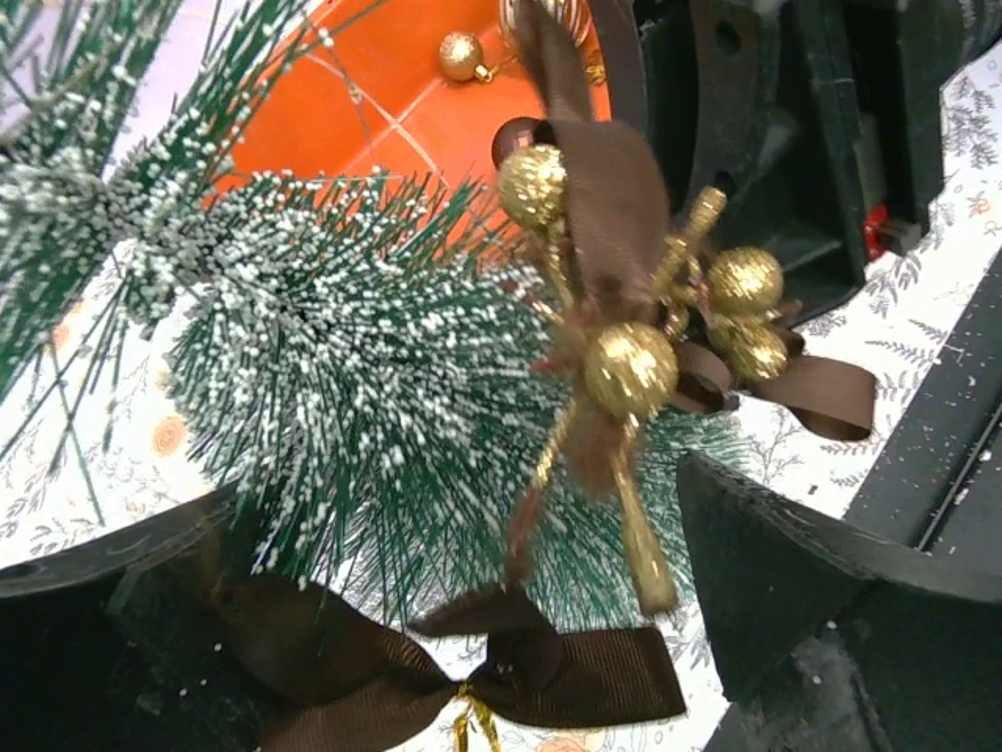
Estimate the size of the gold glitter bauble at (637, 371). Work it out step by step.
Real span ≈ 1.5 cm
Edge pixels: (584, 371), (677, 371)
Span in the image = 677 - 584 = 93 px
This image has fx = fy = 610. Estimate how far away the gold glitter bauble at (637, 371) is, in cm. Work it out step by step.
Depth = focal length · real span / span in the image = 610 · 1.5 / 93 = 9.8 cm
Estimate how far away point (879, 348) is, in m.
0.367
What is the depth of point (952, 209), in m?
0.379
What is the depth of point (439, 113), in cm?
52.2
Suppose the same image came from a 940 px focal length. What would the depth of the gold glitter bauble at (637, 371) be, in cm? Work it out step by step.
Depth = focal length · real span / span in the image = 940 · 1.5 / 93 = 15.2 cm
